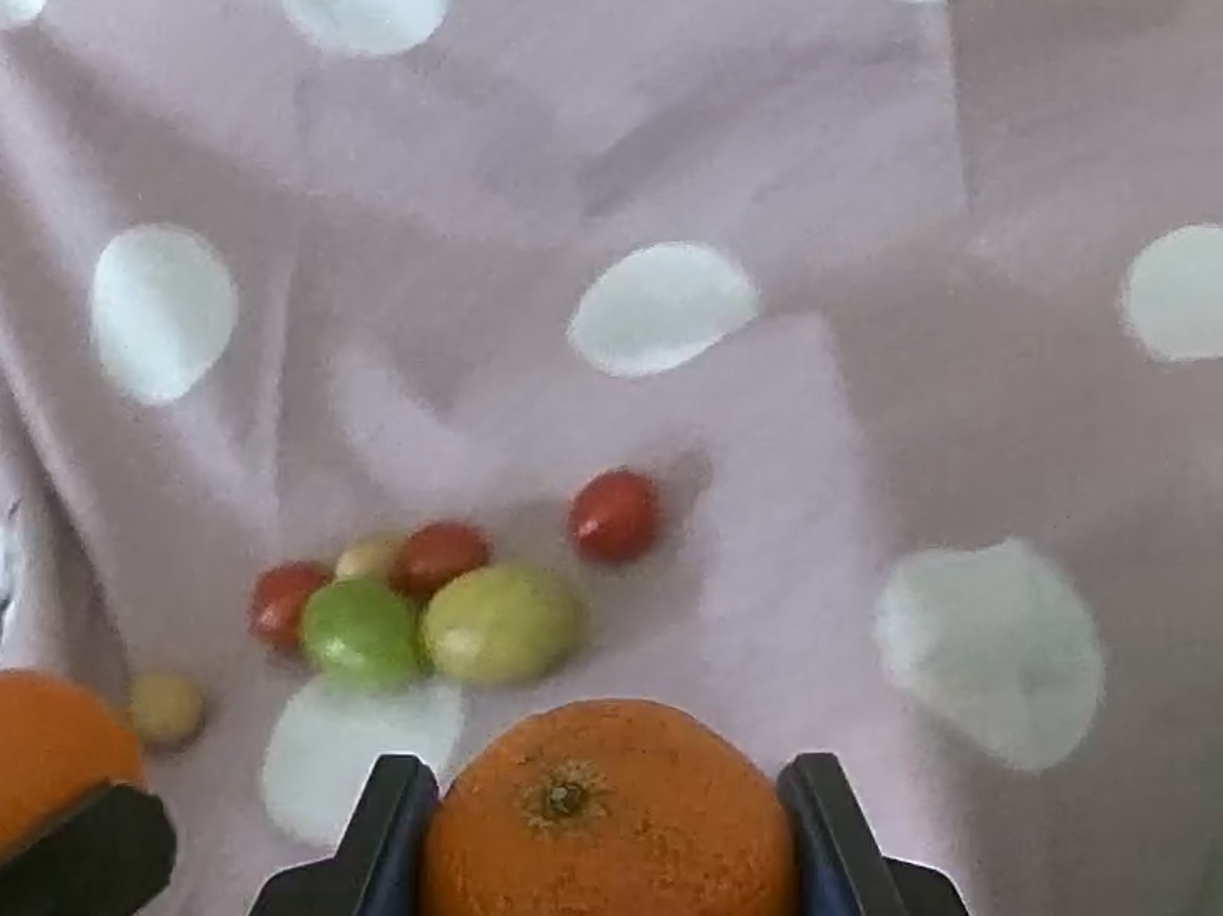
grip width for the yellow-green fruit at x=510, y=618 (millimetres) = 46
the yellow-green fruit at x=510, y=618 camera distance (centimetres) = 28.1
